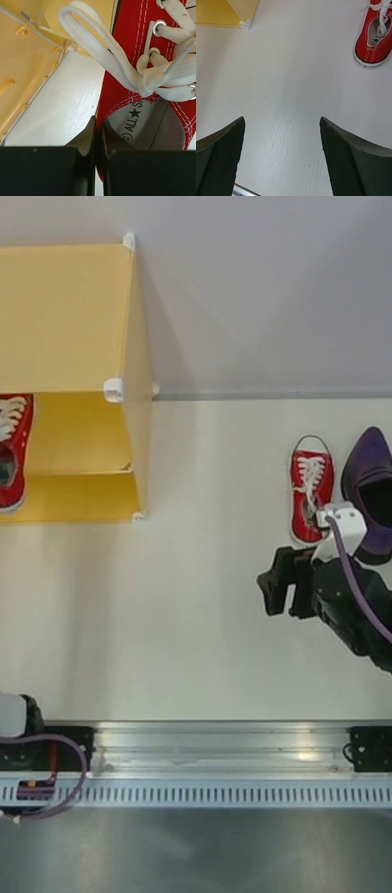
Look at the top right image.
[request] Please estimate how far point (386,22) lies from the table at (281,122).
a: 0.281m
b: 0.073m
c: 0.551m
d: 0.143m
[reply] a
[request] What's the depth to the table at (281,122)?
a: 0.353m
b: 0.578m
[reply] a
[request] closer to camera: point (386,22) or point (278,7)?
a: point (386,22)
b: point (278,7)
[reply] a
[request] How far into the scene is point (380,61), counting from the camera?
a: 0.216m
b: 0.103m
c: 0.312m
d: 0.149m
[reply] c
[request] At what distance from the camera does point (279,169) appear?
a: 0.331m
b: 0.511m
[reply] a
